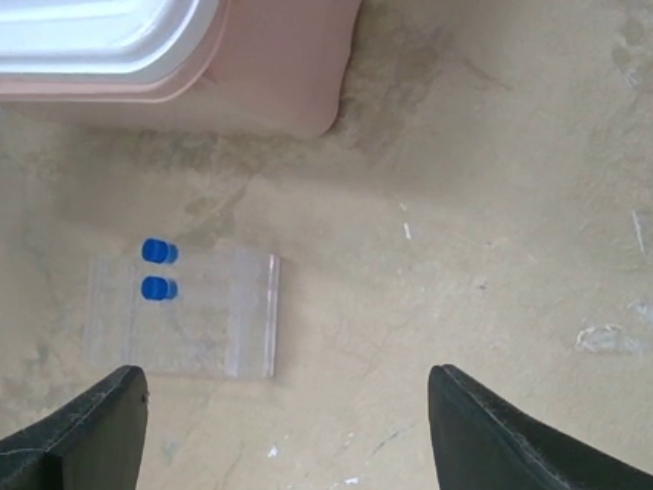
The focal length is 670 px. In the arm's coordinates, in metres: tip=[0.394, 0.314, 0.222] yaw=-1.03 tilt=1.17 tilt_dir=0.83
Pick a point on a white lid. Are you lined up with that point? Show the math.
White lid: pixel (76, 5)
Going straight down, the gripper lands at: (531, 404)
Error right in the picture ≈ -0.134 m
Error up in the picture ≈ 0.167 m
Picture right, in the arm's axes = (cos(yaw), sin(yaw)) = (cos(-1.03), sin(-1.03)) = (0.515, -0.857)
Picture up, in the arm's axes = (-sin(yaw), cos(yaw)) = (0.857, 0.515)
Move = error right × picture right + error up × picture up = -0.134 × (0.515, -0.857) + 0.167 × (0.857, 0.515) = (0.074, 0.201) m
Target = tip + move = (0.394, 0.314) + (0.074, 0.201) = (0.468, 0.515) m
Length of the move = √(0.074² + 0.201²) = 0.214 m
Lined up (within 0.02 m)? 0.214 ≥ 0.02, so no
